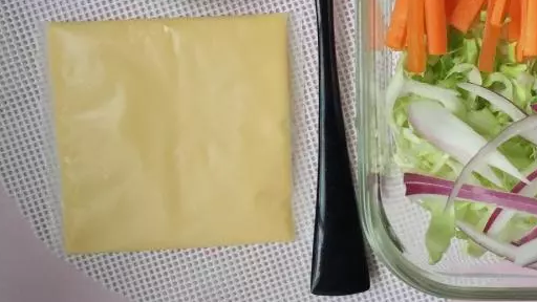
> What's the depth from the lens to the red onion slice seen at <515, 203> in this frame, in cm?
41 cm
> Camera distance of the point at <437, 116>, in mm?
414 mm
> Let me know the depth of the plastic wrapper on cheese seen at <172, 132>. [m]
0.46 m
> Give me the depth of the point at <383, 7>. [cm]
44 cm
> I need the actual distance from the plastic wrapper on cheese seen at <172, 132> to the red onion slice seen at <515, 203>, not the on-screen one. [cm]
14 cm
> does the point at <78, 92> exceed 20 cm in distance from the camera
Yes
